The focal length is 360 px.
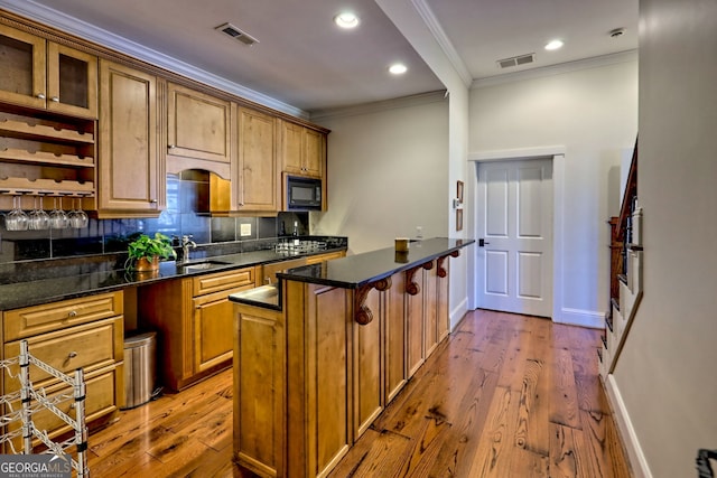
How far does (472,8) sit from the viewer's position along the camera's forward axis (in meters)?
2.83

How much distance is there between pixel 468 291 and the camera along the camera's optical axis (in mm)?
4648

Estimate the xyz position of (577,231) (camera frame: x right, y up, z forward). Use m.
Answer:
(2.44, 0.09, 4.03)

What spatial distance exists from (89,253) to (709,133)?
135 inches

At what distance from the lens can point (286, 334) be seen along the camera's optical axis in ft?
5.46

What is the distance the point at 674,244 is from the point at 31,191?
10.8 feet

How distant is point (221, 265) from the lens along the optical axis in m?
3.02

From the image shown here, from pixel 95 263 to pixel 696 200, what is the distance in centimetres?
340

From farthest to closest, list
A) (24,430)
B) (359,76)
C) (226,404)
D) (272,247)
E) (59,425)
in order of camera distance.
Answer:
(272,247)
(359,76)
(226,404)
(59,425)
(24,430)

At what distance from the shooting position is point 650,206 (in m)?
1.83

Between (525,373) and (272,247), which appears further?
(272,247)

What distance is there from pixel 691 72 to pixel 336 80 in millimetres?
2839

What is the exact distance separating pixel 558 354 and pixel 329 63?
3.31m

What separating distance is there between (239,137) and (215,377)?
2.15 metres

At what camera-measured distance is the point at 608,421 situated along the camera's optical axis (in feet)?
7.26

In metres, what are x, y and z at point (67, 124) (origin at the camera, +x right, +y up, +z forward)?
(-1.92, 0.76, 2.39)

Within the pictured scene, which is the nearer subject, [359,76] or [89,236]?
[89,236]

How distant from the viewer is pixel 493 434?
2.11 meters

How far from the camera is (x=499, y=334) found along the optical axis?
150 inches

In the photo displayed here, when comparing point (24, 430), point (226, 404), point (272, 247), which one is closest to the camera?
point (24, 430)

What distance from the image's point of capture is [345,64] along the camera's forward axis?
319cm

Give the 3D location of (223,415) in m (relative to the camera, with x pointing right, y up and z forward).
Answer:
(-0.87, -1.14, 2.33)
